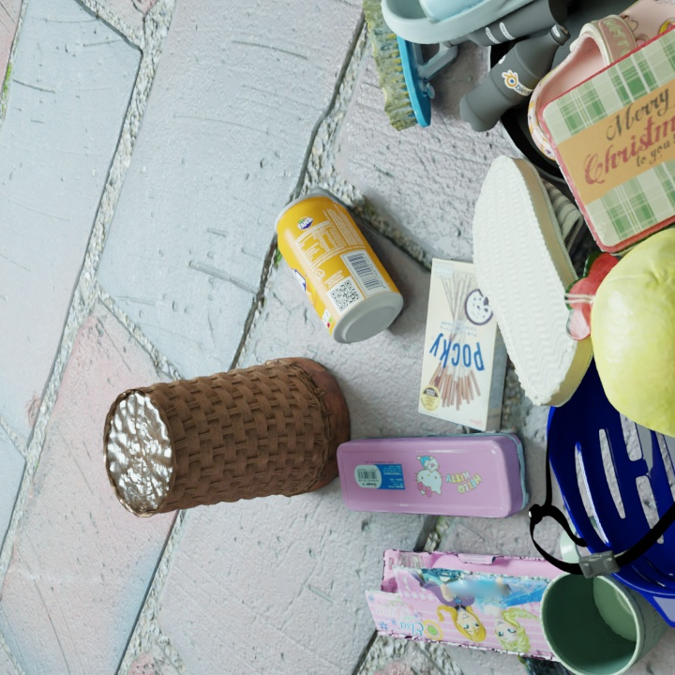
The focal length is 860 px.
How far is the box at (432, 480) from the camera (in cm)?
82.7
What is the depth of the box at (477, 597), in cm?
76.9
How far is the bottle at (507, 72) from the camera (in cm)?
70.0
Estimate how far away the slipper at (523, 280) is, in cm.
66.3
